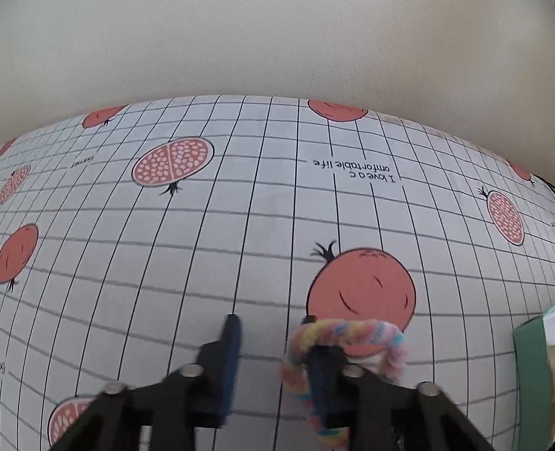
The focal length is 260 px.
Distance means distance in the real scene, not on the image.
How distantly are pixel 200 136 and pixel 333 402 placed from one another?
21.8 centimetres

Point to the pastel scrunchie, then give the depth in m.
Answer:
(343, 334), 0.093 m

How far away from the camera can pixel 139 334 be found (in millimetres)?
115

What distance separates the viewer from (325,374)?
0.076 meters

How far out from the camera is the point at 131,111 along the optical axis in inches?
9.83

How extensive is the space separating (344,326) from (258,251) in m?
0.070

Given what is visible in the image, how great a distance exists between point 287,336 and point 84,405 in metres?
0.125

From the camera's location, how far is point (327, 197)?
175mm

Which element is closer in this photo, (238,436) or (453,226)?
(238,436)

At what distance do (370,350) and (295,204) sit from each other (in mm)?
101

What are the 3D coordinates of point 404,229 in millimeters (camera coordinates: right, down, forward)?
(87, 1, 163)

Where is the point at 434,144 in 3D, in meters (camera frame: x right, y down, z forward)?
(0.169, -0.093, 0.232)

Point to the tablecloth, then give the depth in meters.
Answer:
[144,262], 0.140 meters

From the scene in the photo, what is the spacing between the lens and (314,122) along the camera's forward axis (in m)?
0.230

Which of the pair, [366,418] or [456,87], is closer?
[366,418]

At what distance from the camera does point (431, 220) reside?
17.0 cm

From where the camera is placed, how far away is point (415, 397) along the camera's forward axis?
2.34 inches

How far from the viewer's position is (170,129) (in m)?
0.222

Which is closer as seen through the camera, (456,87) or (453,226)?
(453,226)
